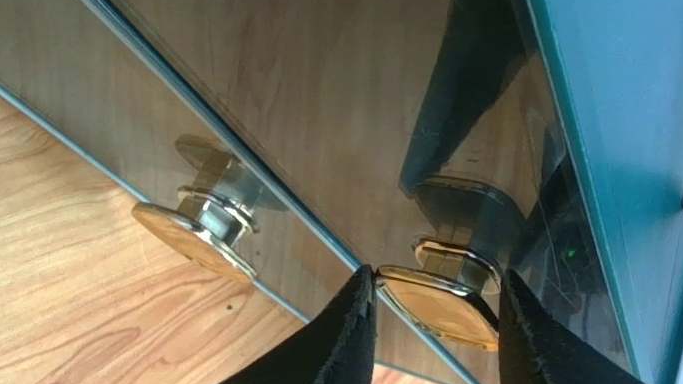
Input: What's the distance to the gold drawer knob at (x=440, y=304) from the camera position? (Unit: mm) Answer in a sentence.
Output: The gold drawer knob at (x=440, y=304) has a depth from the camera of 142 mm.
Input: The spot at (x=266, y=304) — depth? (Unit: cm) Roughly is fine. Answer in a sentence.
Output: In camera coordinates, the spot at (x=266, y=304) has a depth of 29 cm.
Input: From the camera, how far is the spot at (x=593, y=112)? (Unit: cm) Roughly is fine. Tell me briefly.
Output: The depth of the spot at (x=593, y=112) is 9 cm.
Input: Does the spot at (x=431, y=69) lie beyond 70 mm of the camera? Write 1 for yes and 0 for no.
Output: 1
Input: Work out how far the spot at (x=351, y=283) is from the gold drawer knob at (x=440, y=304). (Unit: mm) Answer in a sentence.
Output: A string stretched from the spot at (x=351, y=283) to the gold drawer knob at (x=440, y=304) would measure 25 mm.
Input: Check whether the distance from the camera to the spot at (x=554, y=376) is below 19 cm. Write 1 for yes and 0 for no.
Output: 1
